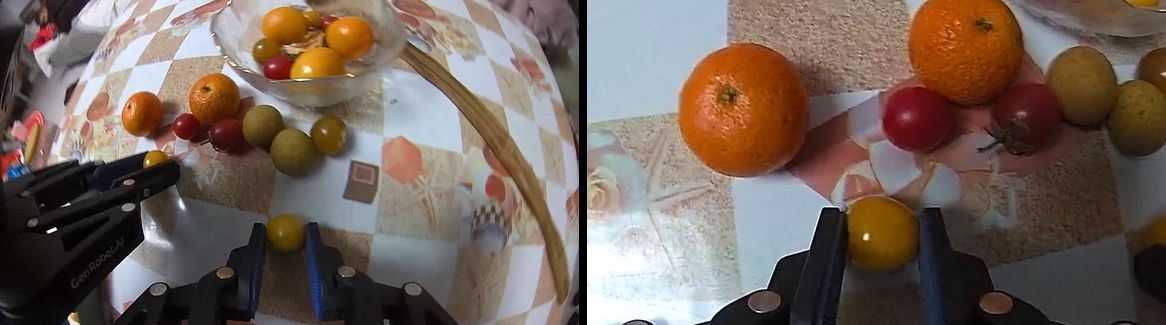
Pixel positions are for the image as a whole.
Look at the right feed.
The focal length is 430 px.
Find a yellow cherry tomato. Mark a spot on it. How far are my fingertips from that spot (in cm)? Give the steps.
Where the fingertips would meet: pixel (880, 221), depth: about 13.1 cm
Yellow cherry tomato: pixel (882, 234), depth: about 11.2 cm
Ahead = object depth - fingertip depth = 11.2 - 13.1 = -1.9 cm
Right of the fingertips: about 0.0 cm
Down from the fingertips: about -0.1 cm
Straight-line distance = sqrt(ahead^2 + right^2 + down^2) = sqrt((-1.9)^2 + 0.0^2 + (-0.1)^2) = 1.9 cm
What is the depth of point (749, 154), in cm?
11.1
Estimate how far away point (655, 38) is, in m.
0.144
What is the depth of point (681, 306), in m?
0.118
